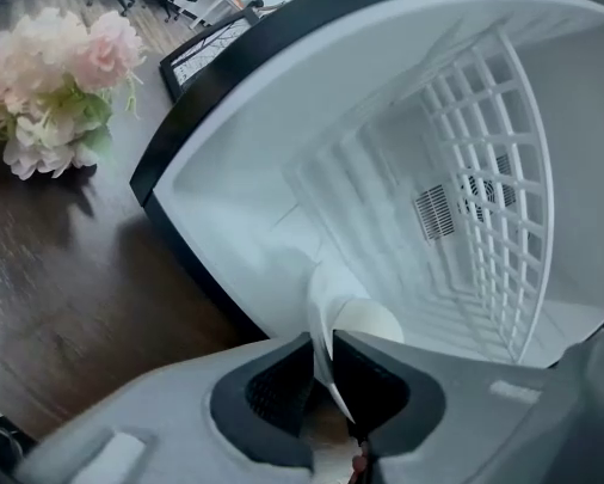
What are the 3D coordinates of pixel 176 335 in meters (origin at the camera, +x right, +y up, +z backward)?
(-0.092, -0.066, -0.110)

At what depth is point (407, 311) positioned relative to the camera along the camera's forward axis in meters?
0.317

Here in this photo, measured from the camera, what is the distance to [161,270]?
12.2 cm

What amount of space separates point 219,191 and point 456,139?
22.8 centimetres

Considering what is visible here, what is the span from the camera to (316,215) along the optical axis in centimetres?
28.6

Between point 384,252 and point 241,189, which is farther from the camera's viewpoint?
point 384,252

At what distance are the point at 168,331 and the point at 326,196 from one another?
25.2 cm

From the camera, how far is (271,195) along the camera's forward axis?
188 mm

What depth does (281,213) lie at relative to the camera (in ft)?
0.635

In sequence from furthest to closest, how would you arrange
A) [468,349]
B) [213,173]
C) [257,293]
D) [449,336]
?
[449,336]
[468,349]
[257,293]
[213,173]

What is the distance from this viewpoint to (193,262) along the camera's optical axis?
0.114 meters

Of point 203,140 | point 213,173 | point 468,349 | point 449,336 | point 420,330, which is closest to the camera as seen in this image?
point 203,140

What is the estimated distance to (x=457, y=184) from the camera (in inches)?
6.92

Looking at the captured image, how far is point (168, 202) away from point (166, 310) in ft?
0.250

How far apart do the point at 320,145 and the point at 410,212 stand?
172mm

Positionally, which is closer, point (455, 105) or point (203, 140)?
point (203, 140)

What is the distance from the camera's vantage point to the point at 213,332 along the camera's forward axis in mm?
135

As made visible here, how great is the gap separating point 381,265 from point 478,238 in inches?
6.47

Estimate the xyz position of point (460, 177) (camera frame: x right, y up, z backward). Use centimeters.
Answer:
(18.8, 8.0, -16.2)

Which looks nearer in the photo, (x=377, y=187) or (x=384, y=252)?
(x=377, y=187)

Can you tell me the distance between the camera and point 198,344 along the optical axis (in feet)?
0.396

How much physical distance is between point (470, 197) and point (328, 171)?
19.6cm

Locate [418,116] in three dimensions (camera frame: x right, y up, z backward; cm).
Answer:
(15.5, 17.6, -18.8)
